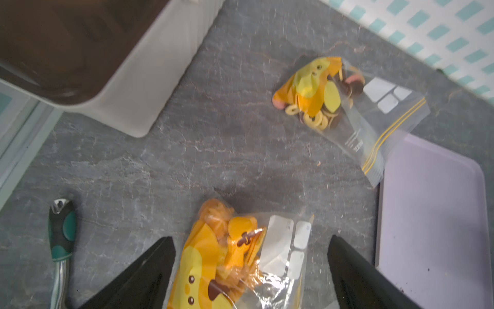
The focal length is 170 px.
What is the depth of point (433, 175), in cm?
35.9
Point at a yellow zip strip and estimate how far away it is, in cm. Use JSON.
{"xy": [422, 101], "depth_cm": 26.9}
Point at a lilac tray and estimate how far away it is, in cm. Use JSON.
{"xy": [433, 256], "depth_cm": 32.4}
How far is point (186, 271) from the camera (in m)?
0.20
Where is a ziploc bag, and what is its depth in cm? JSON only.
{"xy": [362, 111], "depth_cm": 27.2}
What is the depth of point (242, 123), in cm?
28.7
